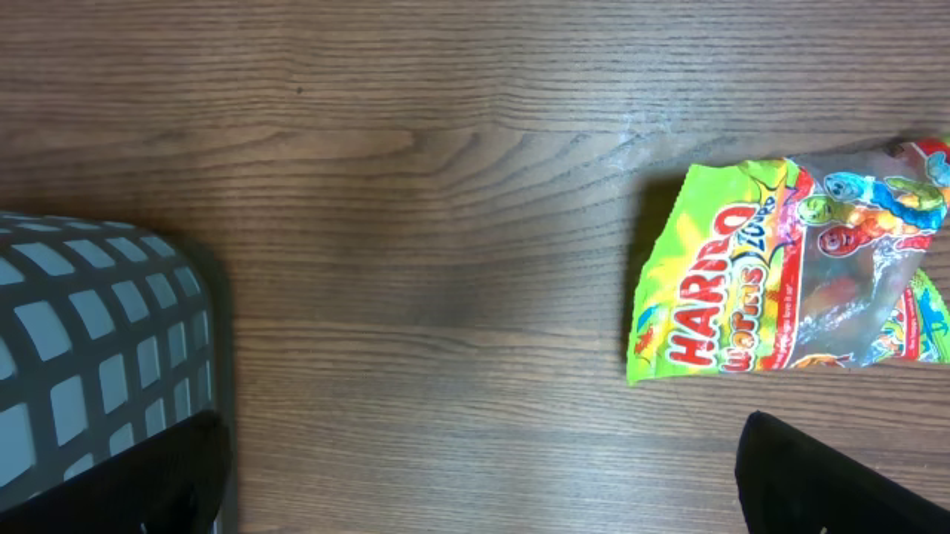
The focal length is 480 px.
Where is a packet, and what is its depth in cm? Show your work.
Location: (796, 236)
Opposite edges: (781, 159), (795, 367)
Size in the image = √((795 - 781)² + (367 - 159)²) = 208 px
Physical size ≈ 11.6 cm
Distance from the camera = focal length × physical size / size in the image = 480 × 11.6 / 208 = 26.8 cm
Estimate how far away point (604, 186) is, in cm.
28.6
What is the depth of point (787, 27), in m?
0.26
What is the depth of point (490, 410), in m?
0.32
